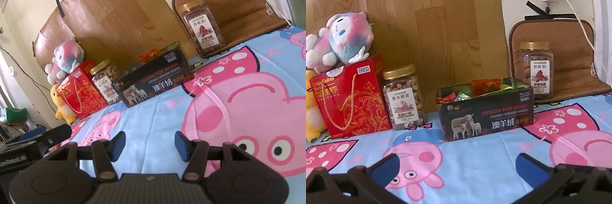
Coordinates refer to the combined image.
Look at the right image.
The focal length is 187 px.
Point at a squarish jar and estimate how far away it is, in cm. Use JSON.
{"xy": [536, 70], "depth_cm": 46.0}
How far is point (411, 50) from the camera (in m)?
0.510
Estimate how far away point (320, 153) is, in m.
0.376
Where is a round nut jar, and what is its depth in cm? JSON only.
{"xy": [404, 98], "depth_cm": 42.3}
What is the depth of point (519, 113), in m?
0.366
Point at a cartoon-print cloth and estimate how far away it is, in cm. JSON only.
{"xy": [481, 152], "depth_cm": 32.4}
